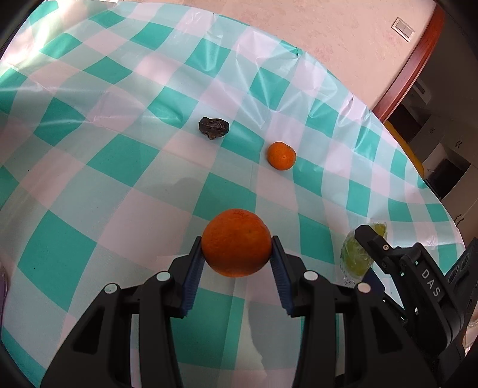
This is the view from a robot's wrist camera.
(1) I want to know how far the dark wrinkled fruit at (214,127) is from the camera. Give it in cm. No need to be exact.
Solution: The depth is 21 cm.
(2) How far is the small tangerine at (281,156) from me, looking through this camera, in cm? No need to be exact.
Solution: That's 24 cm.
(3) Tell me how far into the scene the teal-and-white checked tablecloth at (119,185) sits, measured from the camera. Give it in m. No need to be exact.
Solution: 0.13 m from the camera.
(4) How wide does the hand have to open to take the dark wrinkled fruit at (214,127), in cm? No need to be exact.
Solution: That'd be about 4 cm.
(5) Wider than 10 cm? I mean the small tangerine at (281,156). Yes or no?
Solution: No
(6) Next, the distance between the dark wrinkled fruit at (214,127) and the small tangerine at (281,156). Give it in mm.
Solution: That's roughly 96 mm.
